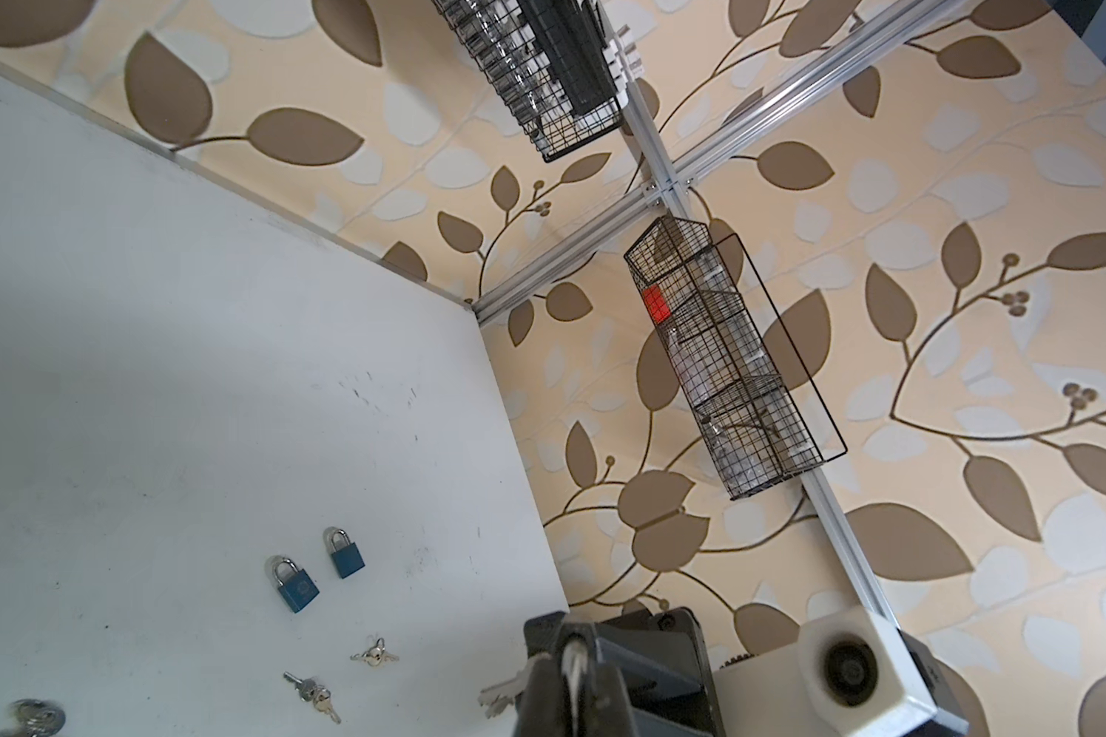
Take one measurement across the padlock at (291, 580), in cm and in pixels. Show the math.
Physical size ~ 4.5 cm
Edge pixels: (275, 557), (307, 603)
Size in the image = sqrt((307 - 275)**2 + (603 - 557)**2) = 56 px
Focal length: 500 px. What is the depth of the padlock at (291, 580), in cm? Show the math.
Depth = focal length * physical size / size in the image = 500 * 4.5 / 56 = 40.2 cm
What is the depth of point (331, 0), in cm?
45.7
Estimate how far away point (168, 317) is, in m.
0.421
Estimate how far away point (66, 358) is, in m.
0.346
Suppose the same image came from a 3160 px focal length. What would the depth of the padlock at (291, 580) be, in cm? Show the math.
Depth = focal length * physical size / size in the image = 3160 * 4.5 / 56 = 253.9 cm
